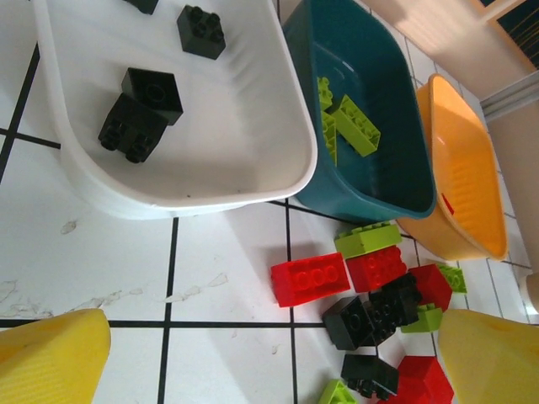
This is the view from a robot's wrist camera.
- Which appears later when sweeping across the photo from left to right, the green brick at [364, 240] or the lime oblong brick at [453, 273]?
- the lime oblong brick
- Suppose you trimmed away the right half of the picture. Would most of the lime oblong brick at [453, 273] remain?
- no
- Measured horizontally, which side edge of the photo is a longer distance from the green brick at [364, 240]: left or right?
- left
